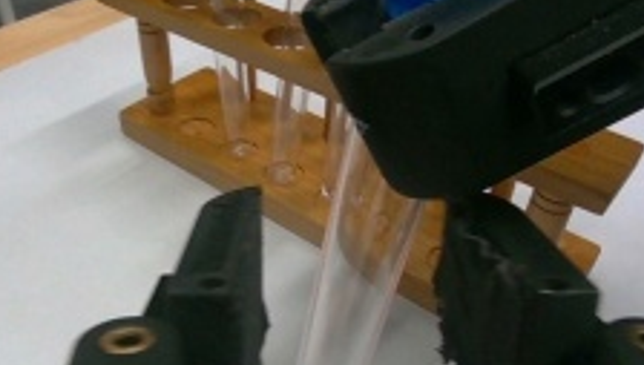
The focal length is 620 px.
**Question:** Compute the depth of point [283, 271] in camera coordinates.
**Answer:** That's 0.27 m.

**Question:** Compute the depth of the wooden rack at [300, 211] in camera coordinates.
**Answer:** That's 0.28 m.

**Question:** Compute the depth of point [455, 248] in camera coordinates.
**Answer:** That's 0.09 m.

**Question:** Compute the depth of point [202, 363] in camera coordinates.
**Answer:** That's 0.07 m.

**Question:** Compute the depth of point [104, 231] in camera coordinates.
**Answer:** That's 0.29 m.

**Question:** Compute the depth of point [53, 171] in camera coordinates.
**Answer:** That's 0.32 m.

